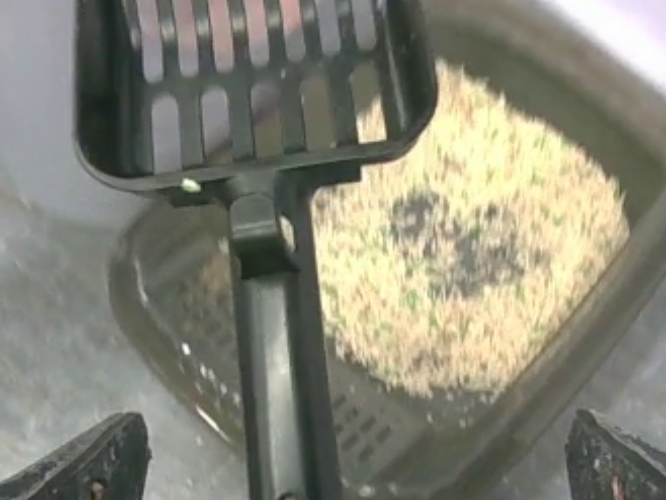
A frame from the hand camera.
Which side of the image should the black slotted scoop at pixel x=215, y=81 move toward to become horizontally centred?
Right
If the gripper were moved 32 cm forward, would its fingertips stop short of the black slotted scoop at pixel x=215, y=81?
No
